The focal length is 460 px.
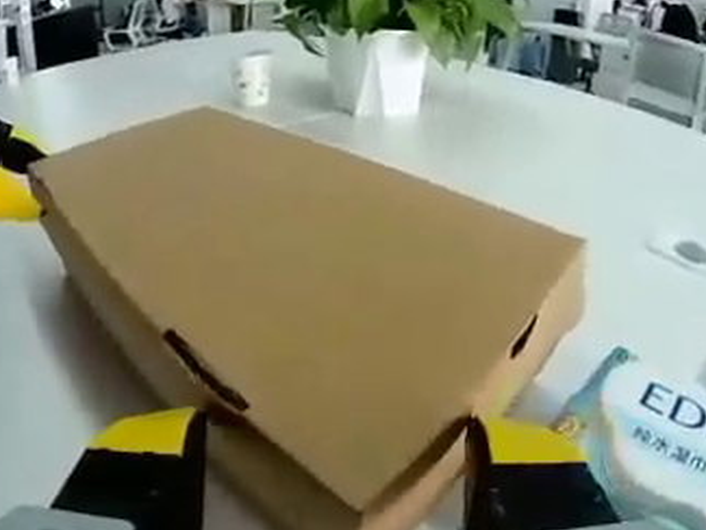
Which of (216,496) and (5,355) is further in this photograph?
(5,355)

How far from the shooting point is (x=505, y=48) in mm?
4146

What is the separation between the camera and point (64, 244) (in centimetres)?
19.8

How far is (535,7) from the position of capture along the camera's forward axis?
4631 millimetres

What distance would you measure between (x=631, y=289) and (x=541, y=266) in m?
0.21

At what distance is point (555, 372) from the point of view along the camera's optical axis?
0.24 m

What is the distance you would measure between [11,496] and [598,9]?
20.029 feet

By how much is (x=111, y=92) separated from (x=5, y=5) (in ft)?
17.72

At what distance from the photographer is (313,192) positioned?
191mm

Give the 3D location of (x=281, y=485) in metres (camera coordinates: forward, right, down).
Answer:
(0.109, -0.018, 0.058)

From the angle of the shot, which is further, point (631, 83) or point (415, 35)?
point (631, 83)

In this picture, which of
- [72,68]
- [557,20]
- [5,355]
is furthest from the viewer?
[557,20]

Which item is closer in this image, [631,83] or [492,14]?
[492,14]

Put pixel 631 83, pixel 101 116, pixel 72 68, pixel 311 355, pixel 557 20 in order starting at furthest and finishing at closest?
pixel 557 20 → pixel 631 83 → pixel 72 68 → pixel 101 116 → pixel 311 355

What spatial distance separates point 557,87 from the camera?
35.31 inches

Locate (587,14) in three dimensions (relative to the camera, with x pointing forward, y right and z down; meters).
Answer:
(4.284, 2.815, -2.836)

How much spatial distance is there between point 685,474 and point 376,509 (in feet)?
0.36

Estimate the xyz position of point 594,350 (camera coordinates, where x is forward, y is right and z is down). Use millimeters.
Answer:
(256, 150, 57)

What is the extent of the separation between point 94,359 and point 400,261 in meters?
0.19

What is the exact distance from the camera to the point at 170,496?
7.4cm

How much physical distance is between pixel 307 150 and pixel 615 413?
0.609 ft

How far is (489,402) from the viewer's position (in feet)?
0.41

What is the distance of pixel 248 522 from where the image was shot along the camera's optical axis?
170 mm
